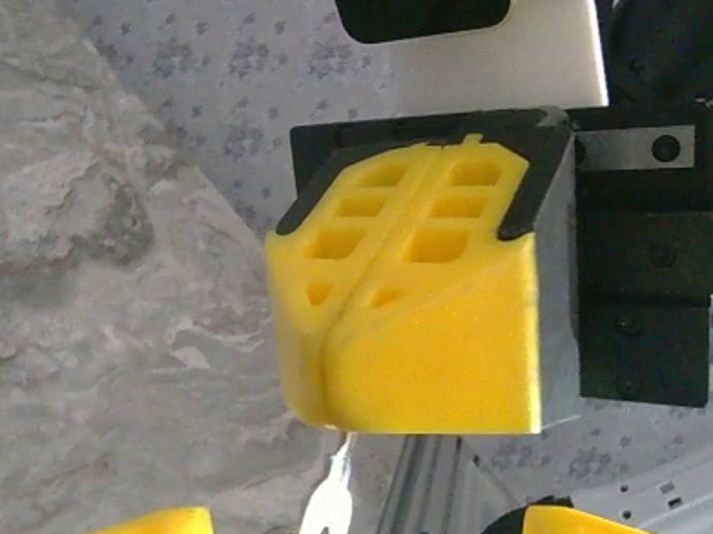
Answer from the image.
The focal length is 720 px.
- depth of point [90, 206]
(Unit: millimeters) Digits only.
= 542
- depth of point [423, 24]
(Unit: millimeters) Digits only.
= 162
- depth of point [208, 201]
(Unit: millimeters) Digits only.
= 697
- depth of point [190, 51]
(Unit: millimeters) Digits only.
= 768
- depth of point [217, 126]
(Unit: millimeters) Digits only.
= 783
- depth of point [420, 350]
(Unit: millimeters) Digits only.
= 107
